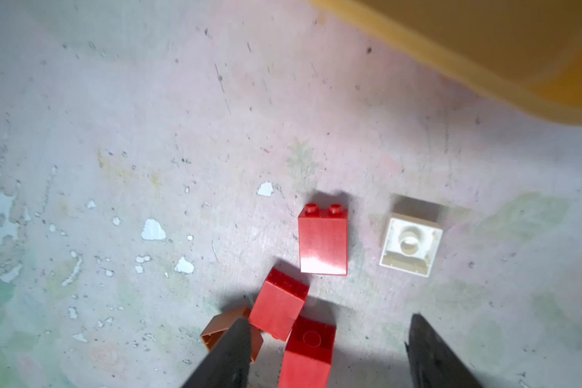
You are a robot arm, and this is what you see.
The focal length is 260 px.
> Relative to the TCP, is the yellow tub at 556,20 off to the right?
Yep
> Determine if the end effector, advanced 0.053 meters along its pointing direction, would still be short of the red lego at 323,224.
Yep
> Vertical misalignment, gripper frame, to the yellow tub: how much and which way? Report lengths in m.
In the tool frame, the up-or-down offset from the tool line to the yellow tub is 0.095 meters up.
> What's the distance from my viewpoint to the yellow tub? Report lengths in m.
The distance between the lens and the yellow tub is 0.141 meters.
